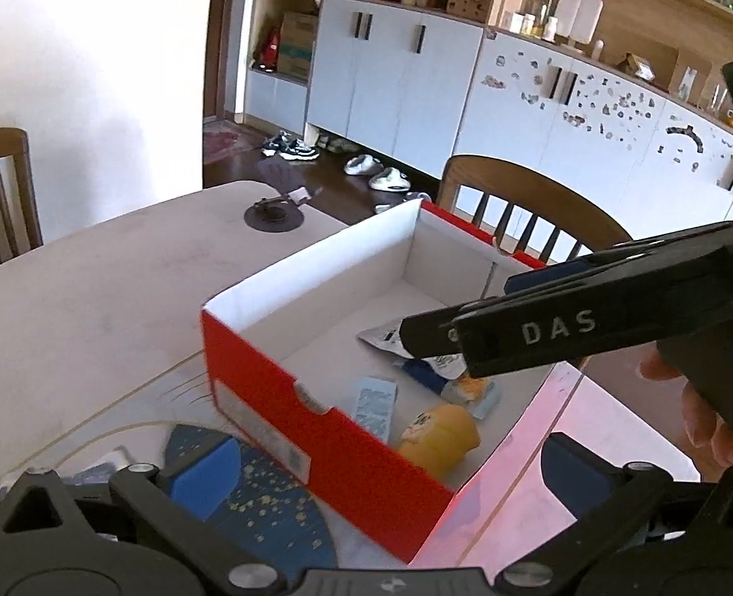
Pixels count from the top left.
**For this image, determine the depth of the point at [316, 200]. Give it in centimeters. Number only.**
231.1

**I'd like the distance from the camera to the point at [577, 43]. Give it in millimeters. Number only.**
1765

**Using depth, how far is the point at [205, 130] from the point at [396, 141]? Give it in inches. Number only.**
54.0

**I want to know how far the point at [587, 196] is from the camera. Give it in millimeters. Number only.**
1787

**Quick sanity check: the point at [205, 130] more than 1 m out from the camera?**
yes

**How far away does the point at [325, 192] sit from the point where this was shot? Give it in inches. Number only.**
94.1

